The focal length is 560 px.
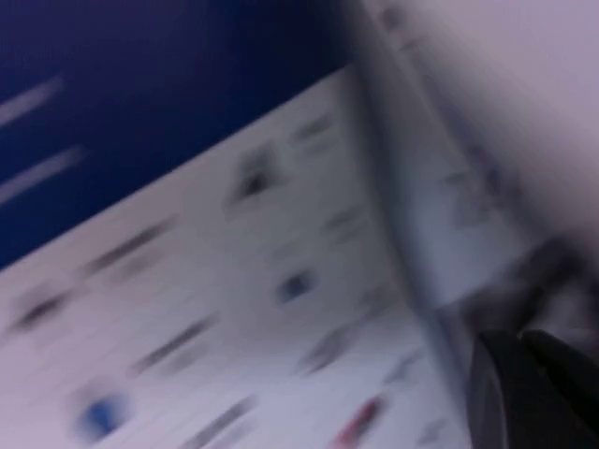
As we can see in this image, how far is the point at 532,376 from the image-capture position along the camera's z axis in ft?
0.296

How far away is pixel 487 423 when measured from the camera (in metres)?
0.101

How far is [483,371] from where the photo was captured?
10.4 cm

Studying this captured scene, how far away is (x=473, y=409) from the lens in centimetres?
11.2

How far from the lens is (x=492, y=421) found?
0.096 meters

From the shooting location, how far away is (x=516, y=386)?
87 millimetres

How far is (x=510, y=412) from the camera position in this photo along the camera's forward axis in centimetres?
8.1

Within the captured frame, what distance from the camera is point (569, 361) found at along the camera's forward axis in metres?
0.096

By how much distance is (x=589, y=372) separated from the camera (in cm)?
9.2
